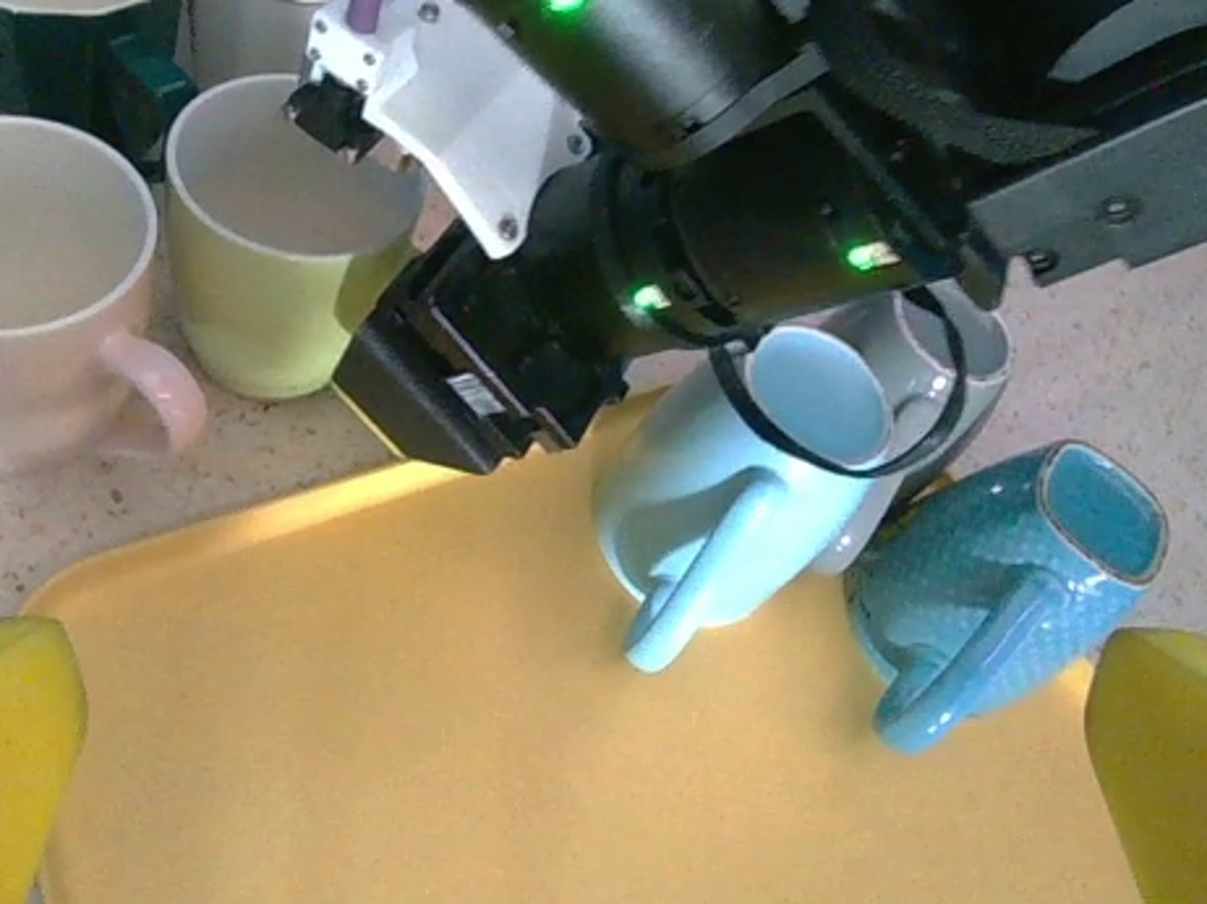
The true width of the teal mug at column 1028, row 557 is 7.3 cm.
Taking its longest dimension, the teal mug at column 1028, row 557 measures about 11.9 cm.
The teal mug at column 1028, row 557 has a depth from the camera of 33.9 cm.
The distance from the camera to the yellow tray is 32.9 cm.
